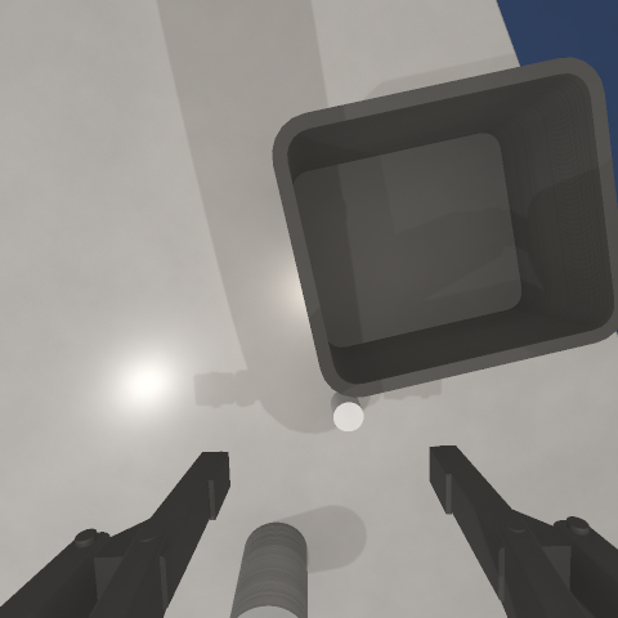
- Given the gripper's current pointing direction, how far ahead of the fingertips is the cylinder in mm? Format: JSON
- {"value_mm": 55}
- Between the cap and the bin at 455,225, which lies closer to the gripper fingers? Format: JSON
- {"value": "cap"}
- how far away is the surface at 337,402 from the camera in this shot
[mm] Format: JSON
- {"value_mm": 218}
